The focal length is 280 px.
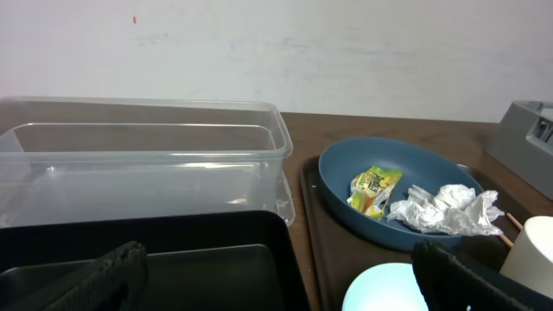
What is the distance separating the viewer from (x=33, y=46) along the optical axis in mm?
499

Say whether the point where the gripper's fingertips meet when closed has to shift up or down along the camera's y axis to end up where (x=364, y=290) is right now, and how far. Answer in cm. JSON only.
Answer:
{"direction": "down", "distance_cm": 7.5}

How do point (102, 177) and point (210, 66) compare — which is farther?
point (210, 66)

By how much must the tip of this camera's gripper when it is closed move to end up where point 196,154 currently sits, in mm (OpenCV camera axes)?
(-76, -36, 169)

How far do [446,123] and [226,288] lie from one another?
0.611 m

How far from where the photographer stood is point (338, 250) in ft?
1.005

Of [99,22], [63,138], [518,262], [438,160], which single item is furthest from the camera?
[99,22]

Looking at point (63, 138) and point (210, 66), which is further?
point (210, 66)

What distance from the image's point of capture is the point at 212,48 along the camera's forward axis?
0.528 meters

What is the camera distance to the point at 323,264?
11.32 inches

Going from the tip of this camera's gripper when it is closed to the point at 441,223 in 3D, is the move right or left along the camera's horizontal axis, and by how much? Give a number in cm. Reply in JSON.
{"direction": "right", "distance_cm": 17.5}

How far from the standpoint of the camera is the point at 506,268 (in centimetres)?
25.1

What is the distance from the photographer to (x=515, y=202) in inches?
15.58

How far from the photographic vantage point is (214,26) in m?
0.508

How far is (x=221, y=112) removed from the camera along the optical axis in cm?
37.1

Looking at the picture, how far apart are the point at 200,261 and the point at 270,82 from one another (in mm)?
394

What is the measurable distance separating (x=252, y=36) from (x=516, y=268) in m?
0.497

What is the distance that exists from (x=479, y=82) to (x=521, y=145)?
20.9 centimetres

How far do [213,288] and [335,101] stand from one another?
46.4cm

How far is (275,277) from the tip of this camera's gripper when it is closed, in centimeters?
19.4

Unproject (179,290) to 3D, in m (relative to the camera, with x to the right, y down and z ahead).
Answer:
(-0.089, 0.121, 0.250)

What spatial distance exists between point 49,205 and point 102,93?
1.123ft

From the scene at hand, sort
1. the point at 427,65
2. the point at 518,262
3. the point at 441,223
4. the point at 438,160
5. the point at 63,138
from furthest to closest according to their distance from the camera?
the point at 427,65 → the point at 438,160 → the point at 63,138 → the point at 441,223 → the point at 518,262

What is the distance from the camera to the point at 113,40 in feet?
1.652

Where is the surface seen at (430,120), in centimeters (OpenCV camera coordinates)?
(35.0, -8.2, 64.2)

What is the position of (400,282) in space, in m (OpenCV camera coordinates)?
(0.103, 0.106, 0.235)

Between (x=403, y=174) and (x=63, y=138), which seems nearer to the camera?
(x=63, y=138)
